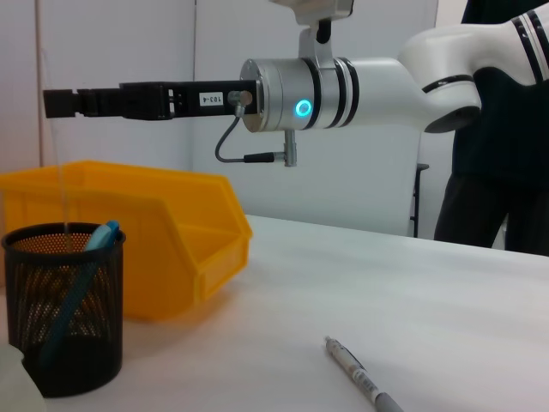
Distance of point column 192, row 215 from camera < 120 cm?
Yes
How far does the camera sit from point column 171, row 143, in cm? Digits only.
89.3
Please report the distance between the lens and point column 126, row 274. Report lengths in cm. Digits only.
47.8
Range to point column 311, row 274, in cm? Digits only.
63.4
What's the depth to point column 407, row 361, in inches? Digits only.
17.4
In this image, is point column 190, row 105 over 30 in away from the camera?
No
